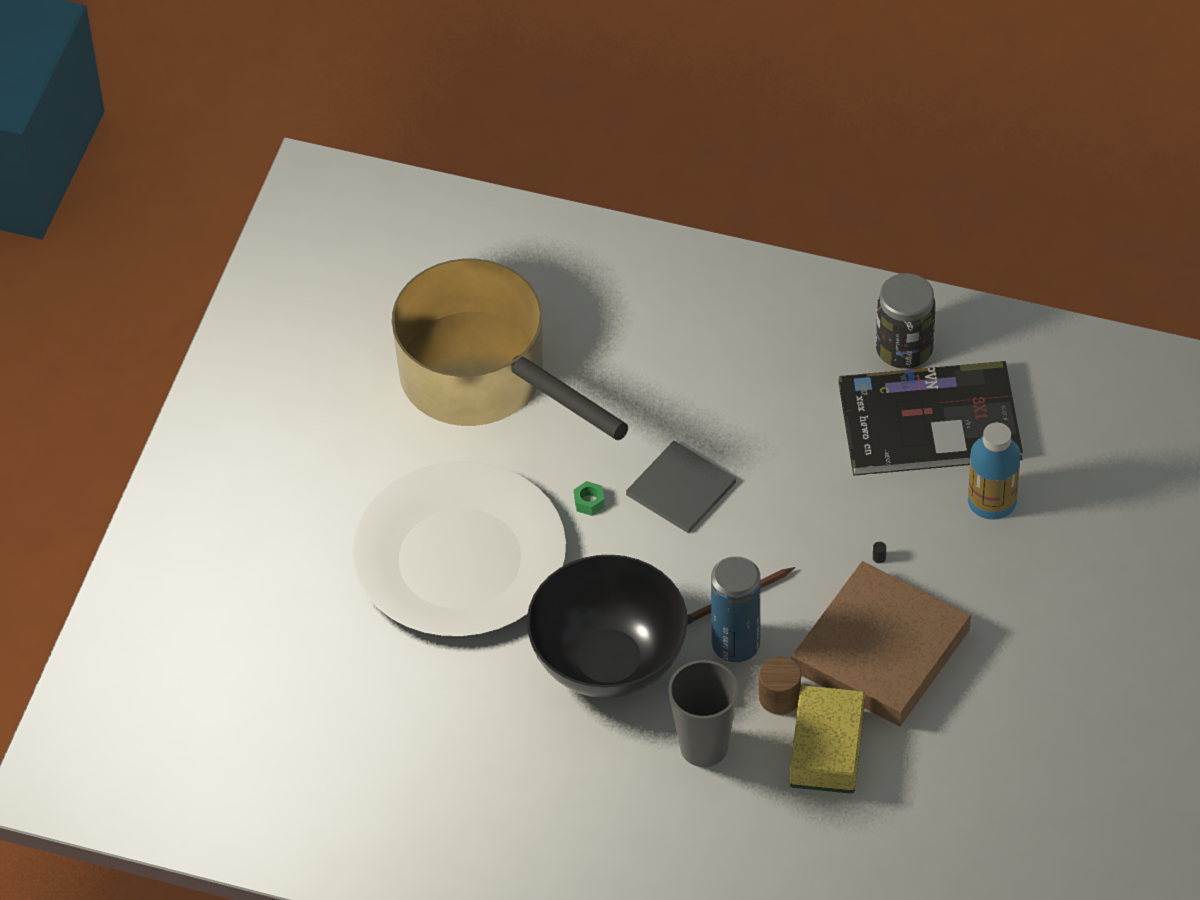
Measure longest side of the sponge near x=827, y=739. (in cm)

11

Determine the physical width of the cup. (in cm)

6

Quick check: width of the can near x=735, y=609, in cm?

5

